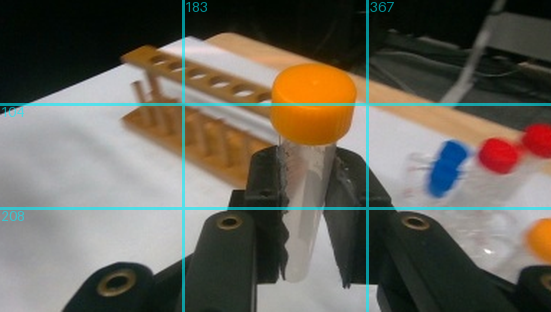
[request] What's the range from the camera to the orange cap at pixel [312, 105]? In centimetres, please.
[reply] 6.0
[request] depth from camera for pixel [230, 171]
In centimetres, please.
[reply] 31.9
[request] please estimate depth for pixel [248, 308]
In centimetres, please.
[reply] 4.9
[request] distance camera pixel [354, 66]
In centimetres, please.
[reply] 177.1
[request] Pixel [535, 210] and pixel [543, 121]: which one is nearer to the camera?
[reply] pixel [535, 210]
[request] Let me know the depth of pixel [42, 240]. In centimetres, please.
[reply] 27.9
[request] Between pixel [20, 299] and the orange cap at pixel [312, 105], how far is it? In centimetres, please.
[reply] 30.2
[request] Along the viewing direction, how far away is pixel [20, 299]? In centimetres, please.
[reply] 24.1
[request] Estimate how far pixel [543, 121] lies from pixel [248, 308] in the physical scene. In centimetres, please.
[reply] 183.6
